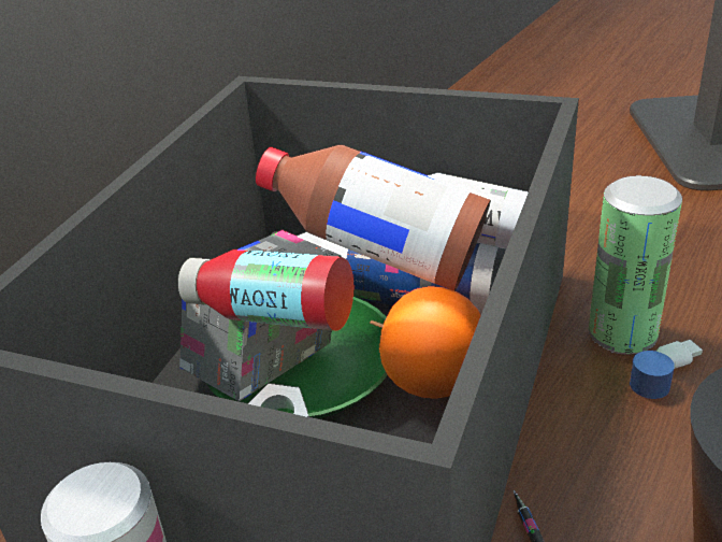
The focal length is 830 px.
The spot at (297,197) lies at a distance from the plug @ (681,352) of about 12.4 in.
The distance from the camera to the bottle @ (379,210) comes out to 22.4 in.
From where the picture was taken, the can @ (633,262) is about 24.1 in away.
